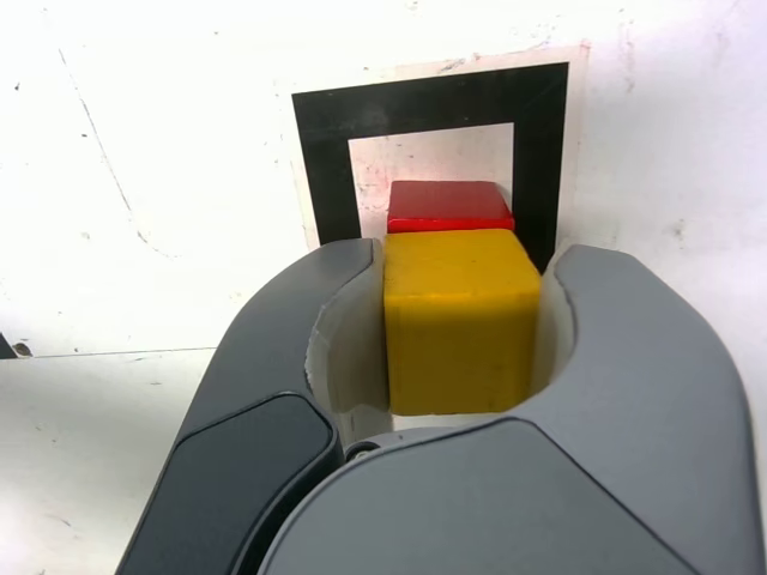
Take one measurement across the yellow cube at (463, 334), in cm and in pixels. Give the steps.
Actual size ≈ 5.3 cm
Opposite edges: (460, 232), (466, 412)
Size in pixels = √((466 − 460)² + (412 − 232)²) = 180 px
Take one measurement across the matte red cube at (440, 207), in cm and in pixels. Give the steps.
Actual size ≈ 3.9 cm
Opposite edges: (390, 207), (506, 207)
Size in pixels = 506 − 390 = 116 px
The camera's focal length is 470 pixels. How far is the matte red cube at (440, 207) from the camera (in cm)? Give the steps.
Depth = focal length × actual size / size in pixels = 470 × 3.9 / 116 = 15.8 cm
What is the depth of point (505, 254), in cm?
12.9
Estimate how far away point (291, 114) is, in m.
0.172
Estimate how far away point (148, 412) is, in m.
0.255
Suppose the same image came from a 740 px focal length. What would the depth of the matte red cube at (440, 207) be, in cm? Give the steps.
Depth = focal length × actual size / size in pixels = 740 × 3.9 / 116 = 24.9 cm
